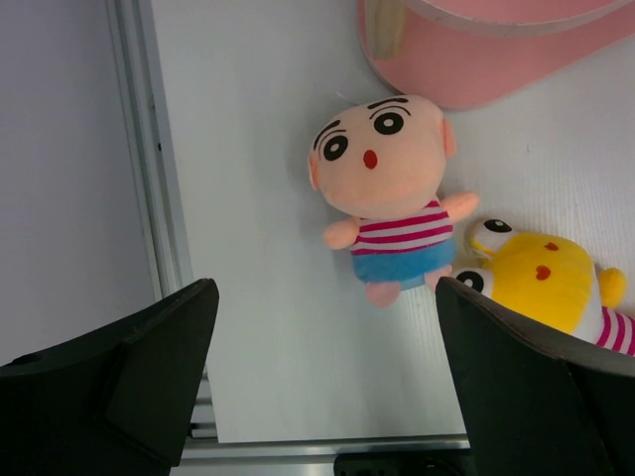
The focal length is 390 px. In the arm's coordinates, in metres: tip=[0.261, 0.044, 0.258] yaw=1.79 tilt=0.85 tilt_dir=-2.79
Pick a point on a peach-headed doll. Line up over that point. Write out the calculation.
Peach-headed doll: at (378, 156)
Where the gripper would land: (360, 254)
Offset right in the image ≈ 0.016 m
Offset up in the image ≈ 0.076 m
Image right, in the arm's axes = (cos(yaw), sin(yaw)) = (cos(1.79), sin(1.79)) = (-0.217, 0.976)
Image up, in the arm's axes = (-sin(yaw), cos(yaw)) = (-0.976, -0.217)
Move = offset right * image right + offset up * image up = 0.016 * (-0.217, 0.976) + 0.076 * (-0.976, -0.217) = (-0.078, -0.001) m
Goal = tip + move = (0.261, 0.044) + (-0.078, -0.001) = (0.183, 0.043) m
Length of the move = sqrt((-0.078)^2 + (-0.001)^2) = 0.078 m
Lined up before moving (within 0.02 m)? 0.078 >= 0.02, so no
